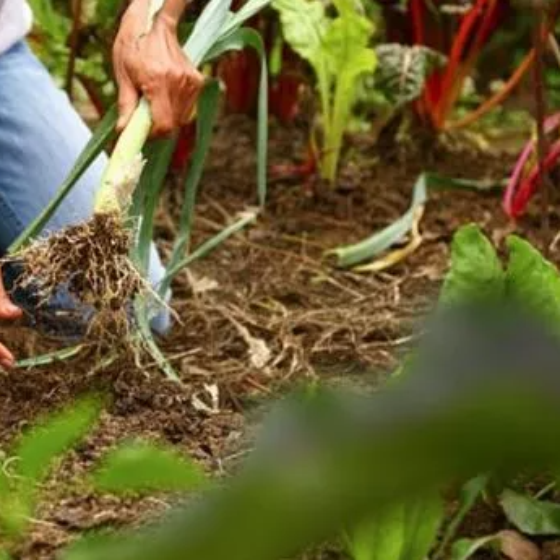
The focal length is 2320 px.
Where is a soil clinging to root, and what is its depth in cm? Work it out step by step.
Location: (90, 273)
Endpoints: (52, 234), (130, 323)
Size in the image = √((130 − 52)² + (323 − 234)²) = 118 px
True size ≈ 8.5 cm
Depth = focal length × true size ÷ size in the image = 2320 × 8.5 ÷ 118 = 167.1 cm
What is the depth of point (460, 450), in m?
0.758
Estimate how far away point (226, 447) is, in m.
1.621
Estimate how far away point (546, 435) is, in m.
0.758
